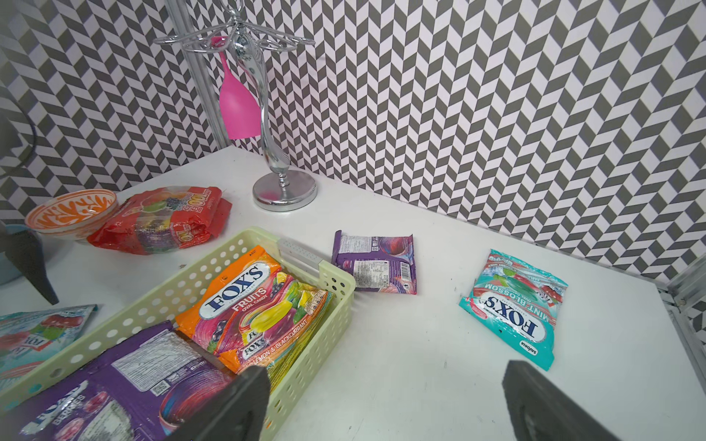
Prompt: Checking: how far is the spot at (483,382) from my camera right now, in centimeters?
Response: 33.2

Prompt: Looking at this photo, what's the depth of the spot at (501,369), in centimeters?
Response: 34.5

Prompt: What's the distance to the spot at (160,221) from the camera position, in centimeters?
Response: 44.0

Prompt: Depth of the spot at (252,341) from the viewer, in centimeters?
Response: 30.5

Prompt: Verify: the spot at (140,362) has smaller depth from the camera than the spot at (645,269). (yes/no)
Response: yes

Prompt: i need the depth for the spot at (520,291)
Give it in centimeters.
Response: 40.0

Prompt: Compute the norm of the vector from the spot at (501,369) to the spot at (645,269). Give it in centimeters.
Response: 40.0

